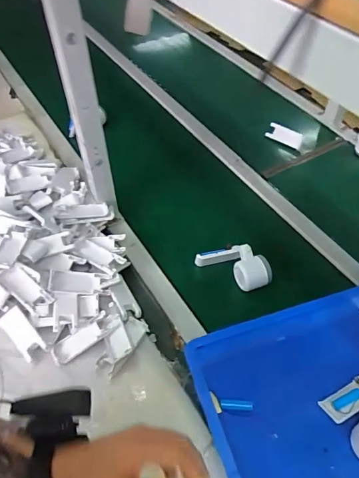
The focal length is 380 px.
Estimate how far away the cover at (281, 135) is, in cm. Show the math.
Opposite edges: (265, 132), (300, 148)
Actual size ≈ 10.4 cm
Size in pixels = √((300 − 265)² + (148 − 132)²) = 38 px
Distance = focal length × actual size ÷ size in pixels = 380 × 10.4 ÷ 38 = 104.0 cm
